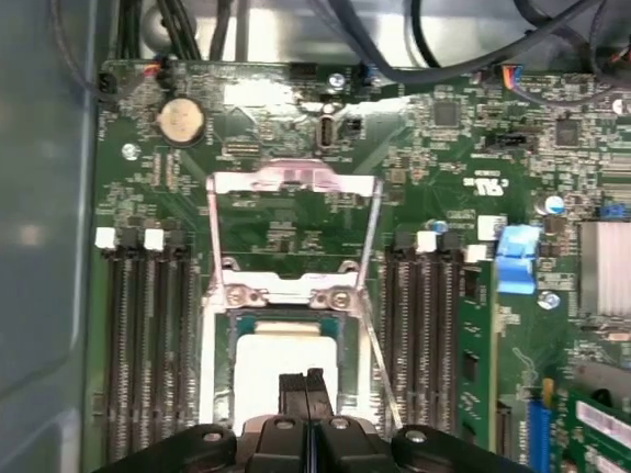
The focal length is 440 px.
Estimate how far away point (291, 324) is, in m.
0.191
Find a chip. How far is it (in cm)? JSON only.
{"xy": [566, 127], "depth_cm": 20.3}
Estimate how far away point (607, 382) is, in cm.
16.0
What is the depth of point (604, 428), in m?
0.156
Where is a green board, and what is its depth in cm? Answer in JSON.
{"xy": [423, 141], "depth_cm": 20.3}
